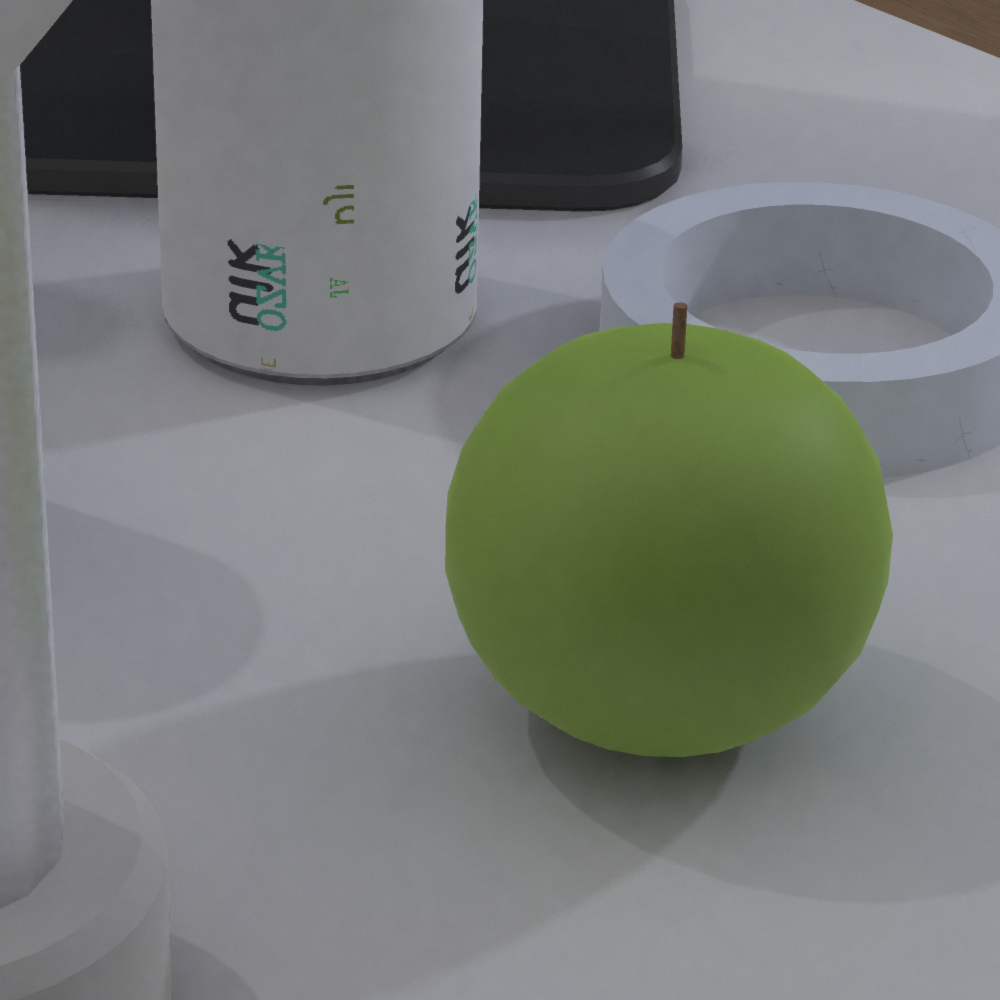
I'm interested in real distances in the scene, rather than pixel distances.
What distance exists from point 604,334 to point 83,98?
0.948ft

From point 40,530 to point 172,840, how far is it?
4.35 inches

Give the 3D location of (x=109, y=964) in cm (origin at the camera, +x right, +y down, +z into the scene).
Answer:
(-6.1, 7.3, 49.1)

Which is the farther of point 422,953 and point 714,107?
point 714,107

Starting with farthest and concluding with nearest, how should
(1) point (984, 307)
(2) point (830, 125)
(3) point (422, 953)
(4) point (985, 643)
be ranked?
(2) point (830, 125), (1) point (984, 307), (4) point (985, 643), (3) point (422, 953)

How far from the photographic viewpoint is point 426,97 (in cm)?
68.6

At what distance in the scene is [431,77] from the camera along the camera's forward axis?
684mm

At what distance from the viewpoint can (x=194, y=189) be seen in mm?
698

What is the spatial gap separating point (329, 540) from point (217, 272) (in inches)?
3.16

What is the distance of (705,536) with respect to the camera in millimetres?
546

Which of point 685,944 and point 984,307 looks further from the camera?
point 984,307

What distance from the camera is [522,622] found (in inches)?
22.02

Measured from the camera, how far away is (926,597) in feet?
2.110

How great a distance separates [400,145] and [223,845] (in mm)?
187

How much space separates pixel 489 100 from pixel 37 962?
39.8 centimetres

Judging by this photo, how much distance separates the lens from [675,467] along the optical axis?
0.548 m

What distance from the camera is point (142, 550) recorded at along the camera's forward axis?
65.2 centimetres

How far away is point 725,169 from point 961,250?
0.348 feet

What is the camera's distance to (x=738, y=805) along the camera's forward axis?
22.82 inches

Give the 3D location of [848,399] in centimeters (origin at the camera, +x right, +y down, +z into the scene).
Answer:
(7.5, -2.2, 67.4)

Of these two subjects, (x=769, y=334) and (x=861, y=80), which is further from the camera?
(x=861, y=80)

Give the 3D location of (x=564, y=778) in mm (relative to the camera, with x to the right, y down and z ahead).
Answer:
(12, 52, 586)

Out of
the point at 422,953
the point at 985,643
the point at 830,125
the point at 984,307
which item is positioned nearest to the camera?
the point at 422,953
